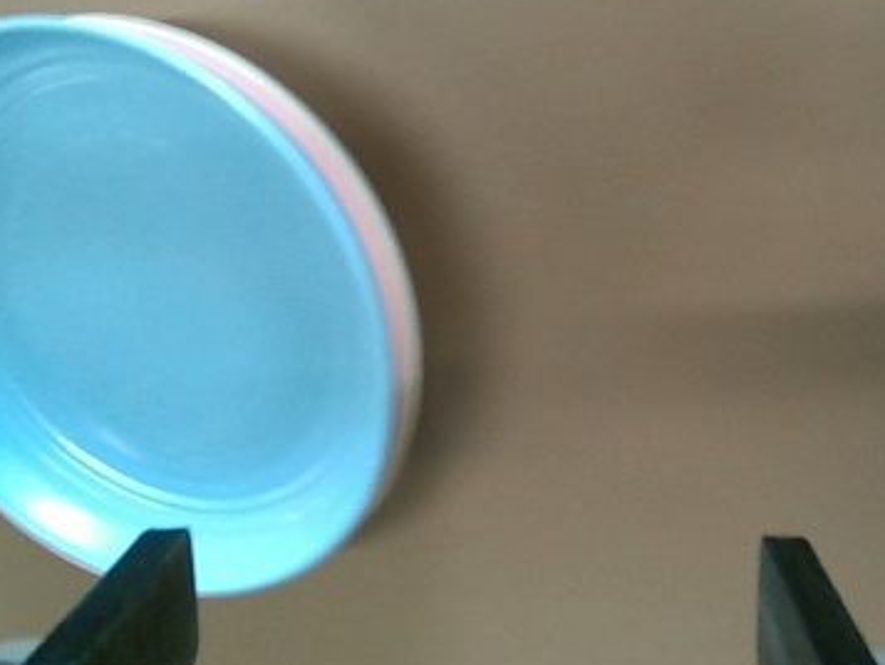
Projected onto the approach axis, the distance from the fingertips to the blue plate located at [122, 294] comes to 16.2cm.
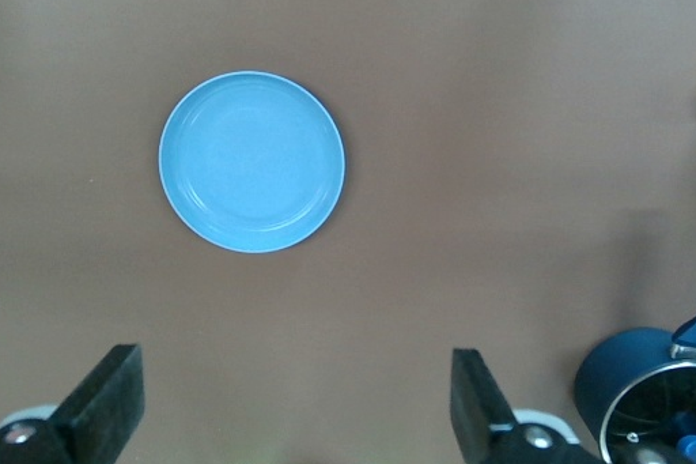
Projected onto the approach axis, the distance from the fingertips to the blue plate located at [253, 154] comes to 42.8cm.
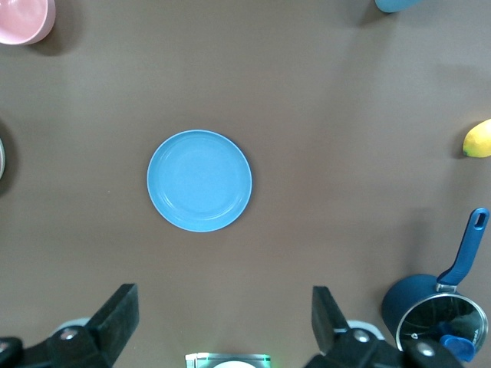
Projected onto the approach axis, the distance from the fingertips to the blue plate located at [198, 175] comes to 42.7cm.
